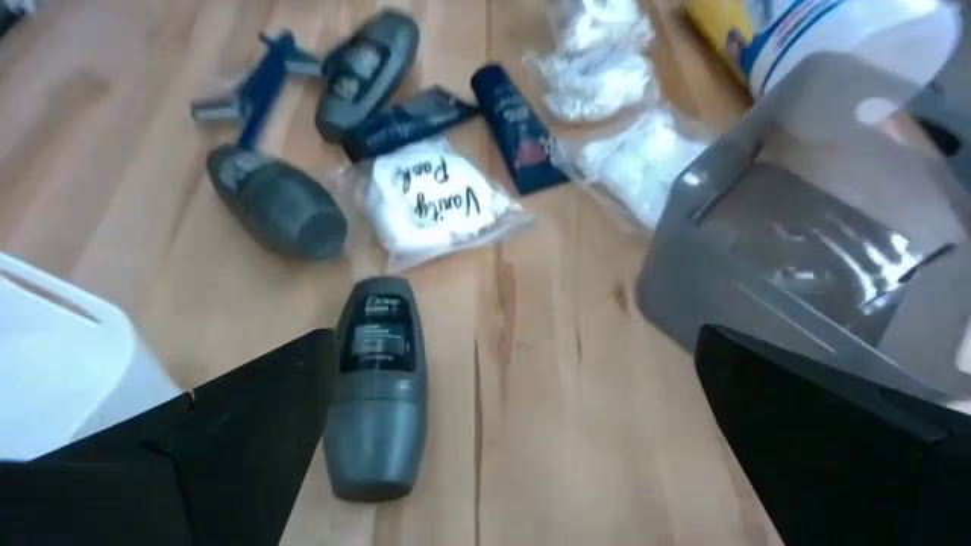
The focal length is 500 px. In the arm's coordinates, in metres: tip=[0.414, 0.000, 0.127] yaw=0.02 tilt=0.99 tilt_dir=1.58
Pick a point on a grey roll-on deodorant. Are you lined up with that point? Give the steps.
Grey roll-on deodorant: pixel (373, 390)
Spot straight below the gripper: (497, 493)
Error right in the image ≈ -0.052 m
Error up in the image ≈ 0.029 m
Image right, in the arm's axes = (cos(yaw), sin(yaw)) = (cos(0.02), sin(0.02)) = (1.000, 0.020)
Image up, in the arm's axes = (-sin(yaw), cos(yaw)) = (-0.020, 1.000)
Move = error right × image right + error up × image up = -0.052 × (1.000, 0.020) + 0.029 × (-0.020, 1.000) = (-0.053, 0.028) m
New position = tip + move = (0.414, 0.000) + (-0.053, 0.028) = (0.361, 0.028) m
Length of the move = √((-0.053)² + 0.028²) = 0.060 m
Lined up (within 0.02 m)? 0.060 ≥ 0.02, so no
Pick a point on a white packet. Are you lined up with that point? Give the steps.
White packet: pixel (425, 197)
Spot straight below the gripper: (497, 493)
Error right in the image ≈ -0.041 m
Error up in the image ≈ 0.149 m
Image right, in the arm's axes = (cos(yaw), sin(yaw)) = (cos(0.02), sin(0.02)) = (1.000, 0.020)
Image up, in the arm's axes = (-sin(yaw), cos(yaw)) = (-0.020, 1.000)
Move = error right × image right + error up × image up = -0.041 × (1.000, 0.020) + 0.149 × (-0.020, 1.000) = (-0.044, 0.148) m
New position = tip + move = (0.414, 0.000) + (-0.044, 0.148) = (0.370, 0.148) m
Length of the move = √((-0.044)² + 0.148²) = 0.154 m
Lined up (within 0.02 m)? 0.154 ≥ 0.02, so no
